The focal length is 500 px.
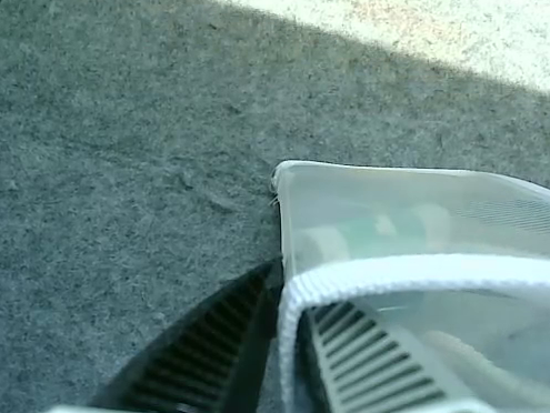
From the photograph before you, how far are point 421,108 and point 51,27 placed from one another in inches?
9.19

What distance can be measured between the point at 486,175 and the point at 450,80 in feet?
0.211

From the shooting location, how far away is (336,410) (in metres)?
0.084

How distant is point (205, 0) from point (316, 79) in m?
0.086

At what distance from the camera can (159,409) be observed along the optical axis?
8.6 centimetres

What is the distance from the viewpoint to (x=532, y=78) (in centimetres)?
30.7

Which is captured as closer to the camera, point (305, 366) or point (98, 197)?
point (305, 366)

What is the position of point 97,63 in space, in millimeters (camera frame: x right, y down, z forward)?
(-108, -87, 312)

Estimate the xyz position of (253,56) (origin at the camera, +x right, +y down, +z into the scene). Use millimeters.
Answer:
(-13, -93, 311)

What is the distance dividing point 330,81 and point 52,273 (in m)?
0.200

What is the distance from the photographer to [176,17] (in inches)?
12.40

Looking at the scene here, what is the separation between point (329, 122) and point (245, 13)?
0.286 ft

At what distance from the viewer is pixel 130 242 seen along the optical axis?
0.299 meters

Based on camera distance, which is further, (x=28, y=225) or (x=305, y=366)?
(x=28, y=225)

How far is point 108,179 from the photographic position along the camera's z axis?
0.304 metres

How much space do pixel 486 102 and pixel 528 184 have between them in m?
0.057

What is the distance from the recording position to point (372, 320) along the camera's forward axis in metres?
0.104

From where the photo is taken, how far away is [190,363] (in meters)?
0.098

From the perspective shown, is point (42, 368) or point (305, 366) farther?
point (42, 368)

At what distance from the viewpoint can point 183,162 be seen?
304 millimetres

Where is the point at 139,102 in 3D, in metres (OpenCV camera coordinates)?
(-0.082, -0.063, 0.309)
